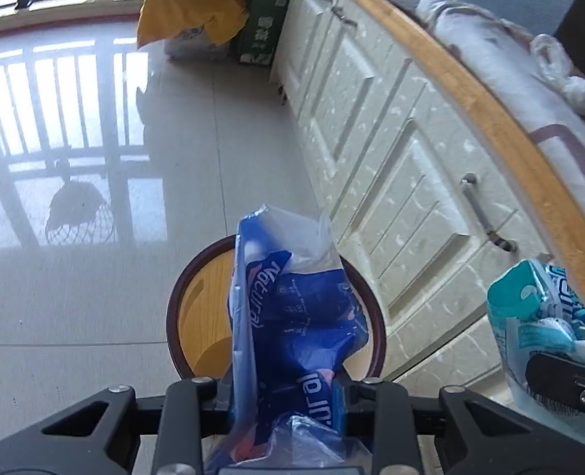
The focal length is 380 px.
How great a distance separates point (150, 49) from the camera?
1251 mm

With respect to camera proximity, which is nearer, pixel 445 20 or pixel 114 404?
pixel 114 404

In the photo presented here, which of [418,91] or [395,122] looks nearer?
[418,91]

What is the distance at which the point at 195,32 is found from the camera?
1.08m

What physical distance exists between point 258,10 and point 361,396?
51.58 inches

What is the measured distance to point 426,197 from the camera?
0.48 metres

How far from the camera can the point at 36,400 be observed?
478mm

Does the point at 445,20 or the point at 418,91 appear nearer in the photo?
the point at 445,20

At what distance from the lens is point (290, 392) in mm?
124

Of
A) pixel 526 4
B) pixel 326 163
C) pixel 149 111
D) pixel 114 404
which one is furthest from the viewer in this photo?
pixel 149 111

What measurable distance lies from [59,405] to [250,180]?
64.7 cm

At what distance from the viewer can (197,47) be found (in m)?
1.16

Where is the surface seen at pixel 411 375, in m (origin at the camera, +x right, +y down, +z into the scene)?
(0.172, 0.194, 0.494)

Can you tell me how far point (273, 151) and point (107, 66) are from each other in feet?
2.38

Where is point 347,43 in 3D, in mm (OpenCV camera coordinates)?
(110, -397, 688)

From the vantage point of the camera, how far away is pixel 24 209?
70.0 cm

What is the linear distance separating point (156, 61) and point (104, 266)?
885mm

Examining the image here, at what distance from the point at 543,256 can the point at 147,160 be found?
85.5cm

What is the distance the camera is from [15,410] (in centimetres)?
45.4

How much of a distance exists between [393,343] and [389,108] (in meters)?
0.36

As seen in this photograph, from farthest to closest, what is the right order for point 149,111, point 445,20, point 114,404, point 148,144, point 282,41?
point 282,41 > point 149,111 > point 148,144 > point 445,20 > point 114,404

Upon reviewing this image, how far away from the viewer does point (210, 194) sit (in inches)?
33.58

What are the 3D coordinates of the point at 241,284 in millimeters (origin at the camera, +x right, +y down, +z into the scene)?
(-19, 18, 139)
